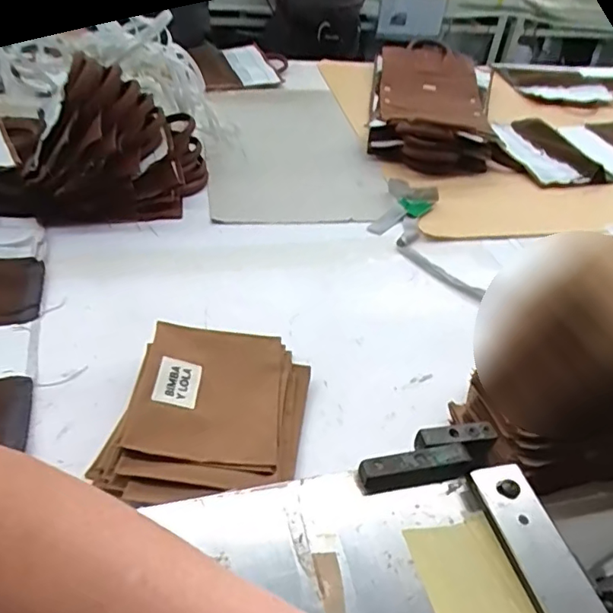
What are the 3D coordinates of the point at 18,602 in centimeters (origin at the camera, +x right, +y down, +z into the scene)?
(-12.7, 13.1, 23.9)

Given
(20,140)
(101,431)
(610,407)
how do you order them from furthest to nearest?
(20,140), (101,431), (610,407)

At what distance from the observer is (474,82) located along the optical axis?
1351mm

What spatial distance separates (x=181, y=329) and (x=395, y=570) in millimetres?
364

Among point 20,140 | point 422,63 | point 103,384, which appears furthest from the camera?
point 422,63

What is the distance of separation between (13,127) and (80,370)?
63.3 cm

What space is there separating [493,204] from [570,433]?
0.63 metres

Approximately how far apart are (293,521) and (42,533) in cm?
15.1

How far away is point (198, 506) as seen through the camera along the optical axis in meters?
0.35

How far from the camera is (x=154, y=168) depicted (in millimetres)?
838

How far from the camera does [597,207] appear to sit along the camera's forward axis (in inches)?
39.21

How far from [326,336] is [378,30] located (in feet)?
7.62

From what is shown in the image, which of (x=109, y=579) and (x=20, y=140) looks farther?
(x=20, y=140)

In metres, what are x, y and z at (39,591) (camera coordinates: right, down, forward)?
(-0.118, 0.126, 0.239)

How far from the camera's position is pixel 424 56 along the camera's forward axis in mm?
1393

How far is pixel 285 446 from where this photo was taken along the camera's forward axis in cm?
51.8

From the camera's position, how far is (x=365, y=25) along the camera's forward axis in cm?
253.6

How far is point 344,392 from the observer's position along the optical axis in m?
0.60

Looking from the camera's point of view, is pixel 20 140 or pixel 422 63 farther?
pixel 422 63

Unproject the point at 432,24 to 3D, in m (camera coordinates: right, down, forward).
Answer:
(0.587, -1.314, 2.535)

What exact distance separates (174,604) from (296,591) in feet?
0.31

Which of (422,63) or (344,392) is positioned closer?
(344,392)

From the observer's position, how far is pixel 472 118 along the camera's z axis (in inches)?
48.40
